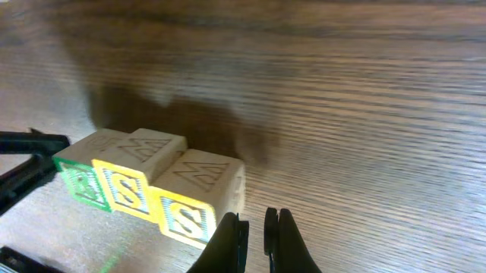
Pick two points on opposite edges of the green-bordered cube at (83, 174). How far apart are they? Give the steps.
Actual size ≈ 3.6 cm
Edge pixels: (79, 200), (92, 134)
Size in the image = √((92 - 79)² + (200 - 134)²) = 67 px
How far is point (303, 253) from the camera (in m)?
0.06
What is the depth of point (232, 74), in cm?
9.7
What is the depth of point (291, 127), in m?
0.10
